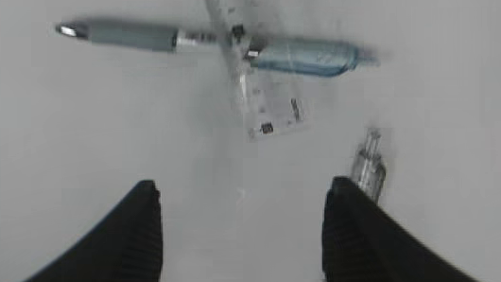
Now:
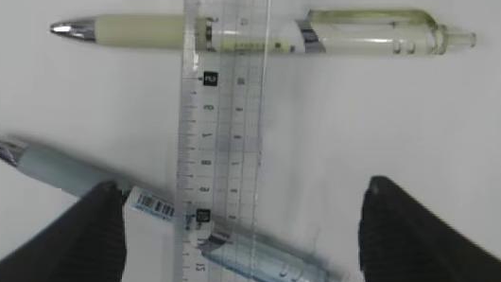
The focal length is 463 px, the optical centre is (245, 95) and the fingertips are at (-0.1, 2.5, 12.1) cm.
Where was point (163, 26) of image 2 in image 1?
out of view
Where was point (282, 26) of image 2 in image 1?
out of view
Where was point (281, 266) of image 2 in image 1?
[315, 54]
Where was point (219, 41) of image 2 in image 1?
out of view
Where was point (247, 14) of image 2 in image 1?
out of view
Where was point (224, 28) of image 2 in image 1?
out of view
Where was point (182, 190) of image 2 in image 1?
[215, 16]
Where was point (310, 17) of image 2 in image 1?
out of view
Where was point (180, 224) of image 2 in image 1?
[223, 44]
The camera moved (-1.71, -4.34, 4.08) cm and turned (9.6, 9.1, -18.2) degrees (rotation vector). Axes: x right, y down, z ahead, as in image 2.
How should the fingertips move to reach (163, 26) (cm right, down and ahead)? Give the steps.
Match in image 1: out of view, so can't triangulate
Depth by eye ≈ 16.1 cm
Right of the camera = (x - centre x) × depth / focal length = (163 - 245) × 16.1 / 463 = -2.9 cm
Down from the camera = (y - centre y) × depth / focal length = (26 - 95) × 16.1 / 463 = -2.4 cm
Offset = (right, down, depth) - fingertips = (-2.9, -2.4, 16.1) - (-0.1, 2.5, 12.1) = (-2.8, -4.9, 4.0) cm
If I closed now, would that point be between the fingertips? no
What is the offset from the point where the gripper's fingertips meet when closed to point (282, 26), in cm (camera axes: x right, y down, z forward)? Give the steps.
Match in image 1: out of view, so can't triangulate
Depth by eye ≈ 16.4 cm
Right of the camera = (x - centre x) × depth / focal length = (282 - 245) × 16.4 / 463 = 1.3 cm
Down from the camera = (y - centre y) × depth / focal length = (26 - 95) × 16.4 / 463 = -2.4 cm
Offset = (right, down, depth) - fingertips = (1.3, -2.4, 16.4) - (-0.1, 2.5, 12.1) = (1.4, -4.9, 4.3) cm
If I closed now, would that point be between the fingertips? no
